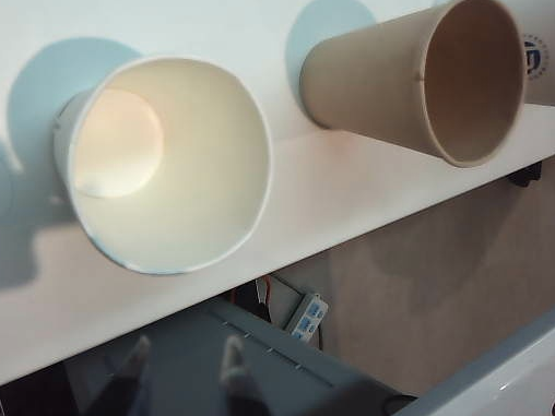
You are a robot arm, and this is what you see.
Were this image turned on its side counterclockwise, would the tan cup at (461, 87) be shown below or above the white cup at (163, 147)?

above

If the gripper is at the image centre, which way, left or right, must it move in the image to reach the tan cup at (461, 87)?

right

